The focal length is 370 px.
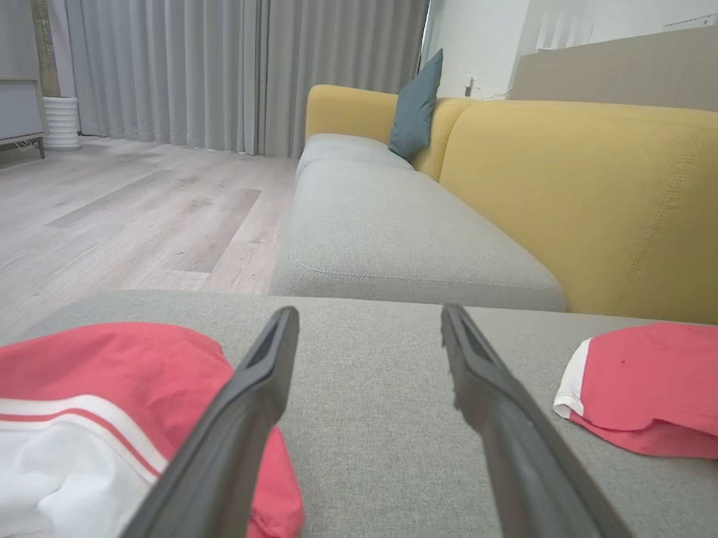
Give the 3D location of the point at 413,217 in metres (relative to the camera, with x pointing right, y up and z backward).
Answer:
(0.123, 0.115, -0.831)

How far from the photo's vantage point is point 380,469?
238 mm

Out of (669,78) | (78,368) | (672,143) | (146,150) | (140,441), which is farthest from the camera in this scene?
(146,150)

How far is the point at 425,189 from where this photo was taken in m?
1.231

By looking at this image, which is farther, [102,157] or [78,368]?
[102,157]

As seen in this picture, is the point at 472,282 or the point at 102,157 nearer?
the point at 472,282

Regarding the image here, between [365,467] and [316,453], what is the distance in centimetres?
3.4

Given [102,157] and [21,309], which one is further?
[102,157]

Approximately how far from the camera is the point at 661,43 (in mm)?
934

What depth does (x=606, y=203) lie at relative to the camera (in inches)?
26.51

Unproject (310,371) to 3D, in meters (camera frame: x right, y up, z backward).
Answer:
(-0.043, -0.091, -0.320)

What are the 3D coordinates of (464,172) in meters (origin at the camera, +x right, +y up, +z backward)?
(0.391, 0.354, -1.356)

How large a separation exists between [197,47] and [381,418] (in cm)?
375.4

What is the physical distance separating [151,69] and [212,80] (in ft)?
1.662

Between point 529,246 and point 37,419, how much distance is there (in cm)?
92.8

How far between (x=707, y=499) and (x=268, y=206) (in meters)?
2.041

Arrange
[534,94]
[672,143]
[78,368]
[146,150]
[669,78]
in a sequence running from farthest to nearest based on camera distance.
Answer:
[146,150], [534,94], [669,78], [672,143], [78,368]

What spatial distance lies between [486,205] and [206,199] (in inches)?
60.33

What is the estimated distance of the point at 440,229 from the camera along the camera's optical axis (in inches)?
31.12

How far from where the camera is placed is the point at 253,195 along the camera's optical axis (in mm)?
2222

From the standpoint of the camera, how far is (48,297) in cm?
100.5

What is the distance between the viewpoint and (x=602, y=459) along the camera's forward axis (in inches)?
10.20

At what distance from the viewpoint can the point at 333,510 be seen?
21.1cm
